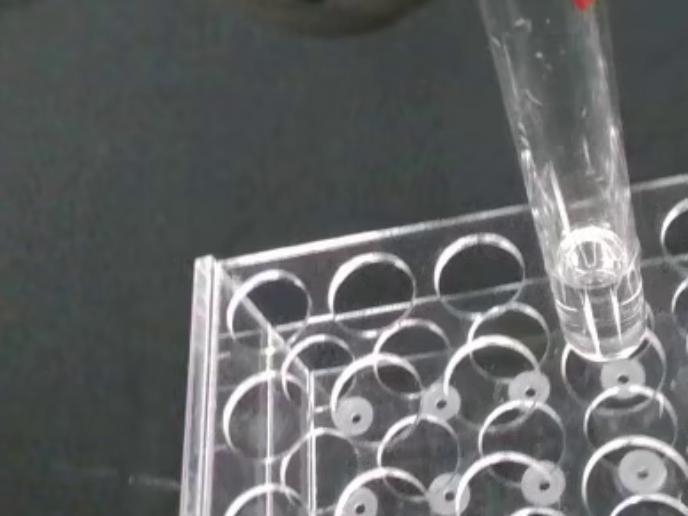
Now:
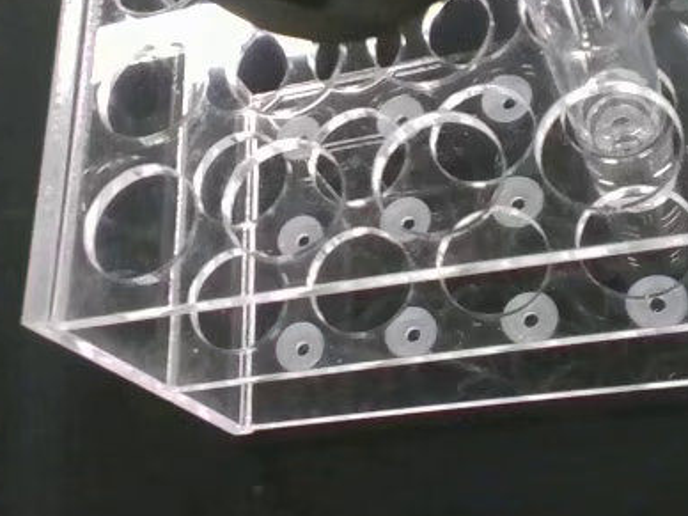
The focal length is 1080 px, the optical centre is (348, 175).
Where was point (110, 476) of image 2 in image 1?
out of view
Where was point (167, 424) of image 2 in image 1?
out of view
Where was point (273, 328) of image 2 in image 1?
out of view
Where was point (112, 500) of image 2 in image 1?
out of view
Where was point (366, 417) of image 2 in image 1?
out of view
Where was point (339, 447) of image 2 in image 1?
out of view
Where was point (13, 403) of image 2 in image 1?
out of view
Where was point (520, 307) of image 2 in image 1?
out of view
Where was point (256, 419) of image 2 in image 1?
out of view
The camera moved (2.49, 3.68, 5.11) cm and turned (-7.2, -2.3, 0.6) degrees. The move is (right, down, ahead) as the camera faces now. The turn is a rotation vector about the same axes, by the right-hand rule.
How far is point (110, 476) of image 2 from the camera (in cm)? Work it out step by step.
In image 1: out of view, so can't triangulate
Depth ≈ 23.2 cm
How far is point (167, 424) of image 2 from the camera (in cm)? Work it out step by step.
In image 1: out of view, so can't triangulate
Depth ≈ 23.3 cm
